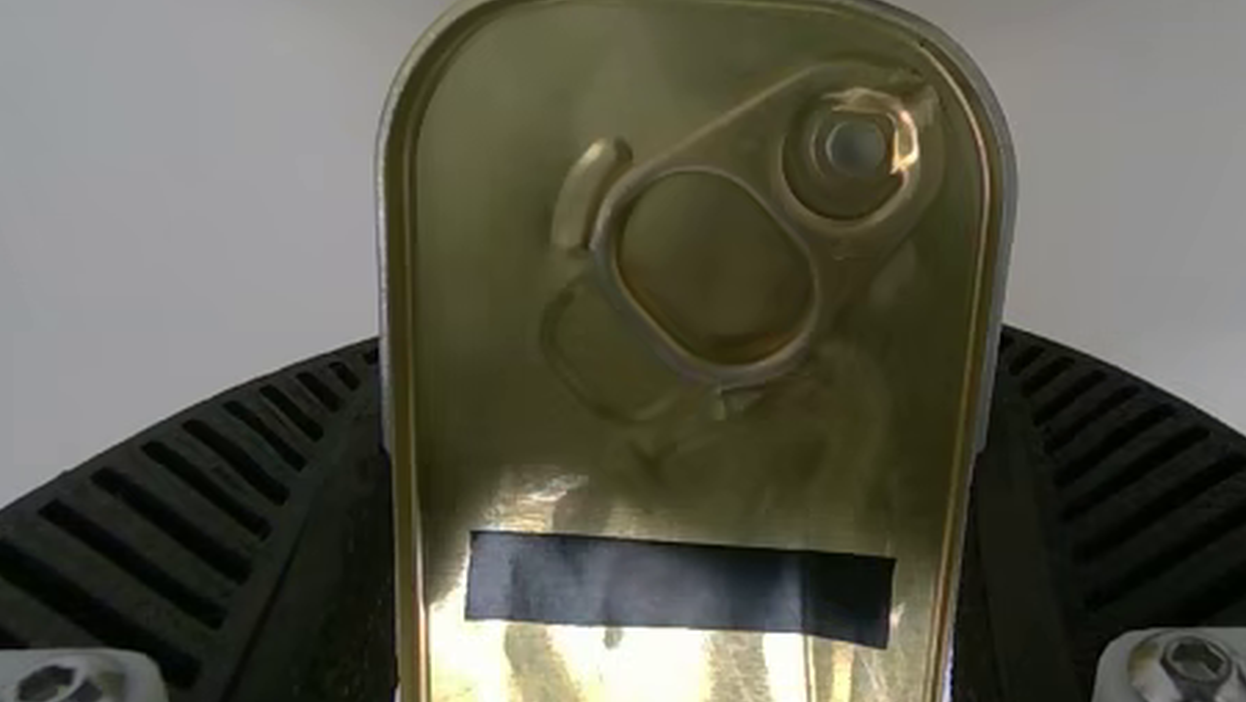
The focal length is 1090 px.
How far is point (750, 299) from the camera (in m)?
0.10
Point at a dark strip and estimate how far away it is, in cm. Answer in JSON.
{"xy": [678, 587], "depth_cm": 9.9}
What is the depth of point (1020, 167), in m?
0.20
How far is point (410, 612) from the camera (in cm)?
9.9
